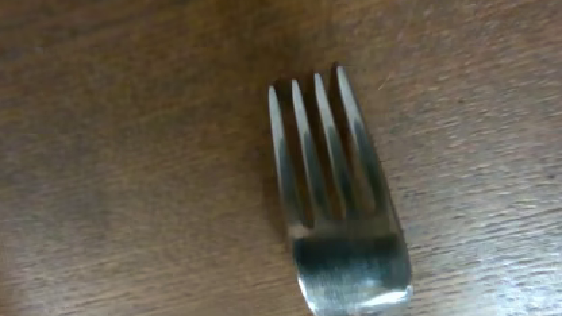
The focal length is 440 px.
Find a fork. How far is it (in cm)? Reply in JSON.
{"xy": [349, 250], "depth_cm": 10.4}
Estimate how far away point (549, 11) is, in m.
0.096
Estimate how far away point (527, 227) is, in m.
0.114
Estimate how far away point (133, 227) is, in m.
0.119
